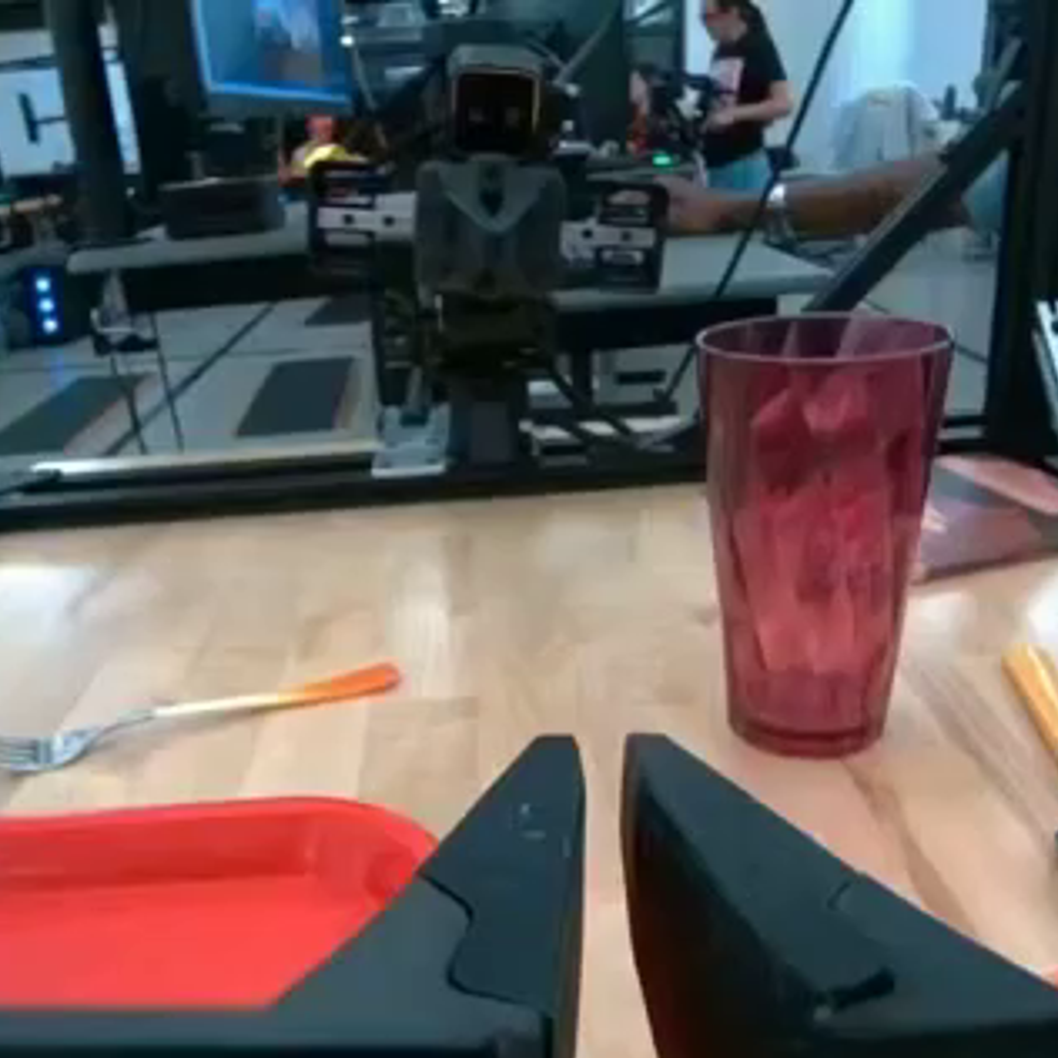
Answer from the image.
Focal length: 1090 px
Q1. Can you see whether the fork or the dark red cup is farther from the camera?
A1. The fork.

Q2. What's the actual width across the dark red cup? (Unit: centimeters) A rough figure will do. Don't use digits.
A2. Seven centimetres.

Q3. Please, the length of the dark red cup? (Unit: centimeters) A rough figure will do. Don't use digits.
A3. Seventeen centimetres.

Q4. Kindly provide the distance between the fork at column 28, row 754 and the dark red cup at column 821, row 383. (Unit: centimeters) A rough figure will do. Don't use digits.
A4. Thirty-six centimetres.

